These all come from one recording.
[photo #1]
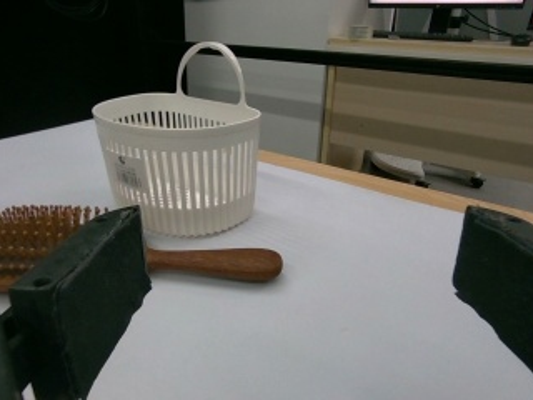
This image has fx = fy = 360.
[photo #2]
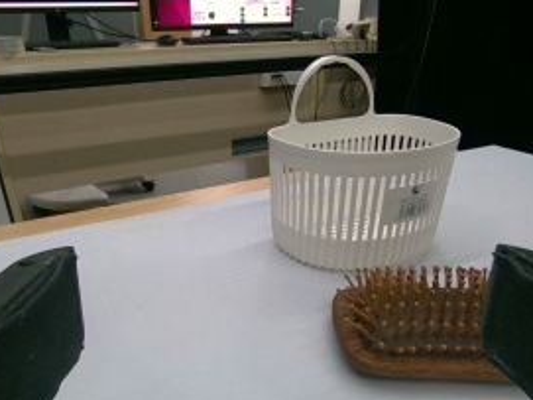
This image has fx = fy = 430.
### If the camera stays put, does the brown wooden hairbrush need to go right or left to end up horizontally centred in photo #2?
Left.

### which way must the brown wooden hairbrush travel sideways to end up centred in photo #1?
Right.

